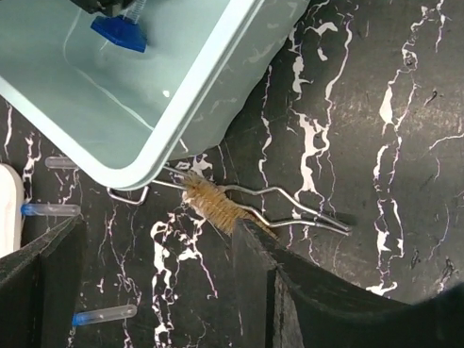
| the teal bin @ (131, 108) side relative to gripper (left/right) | left |
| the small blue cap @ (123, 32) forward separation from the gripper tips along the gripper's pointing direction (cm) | 25.2 |
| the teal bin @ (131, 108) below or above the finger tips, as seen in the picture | above |
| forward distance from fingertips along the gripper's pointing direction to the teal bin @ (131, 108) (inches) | 7.8 |
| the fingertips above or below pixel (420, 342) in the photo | above |
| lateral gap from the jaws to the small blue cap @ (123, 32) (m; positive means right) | -0.038 |
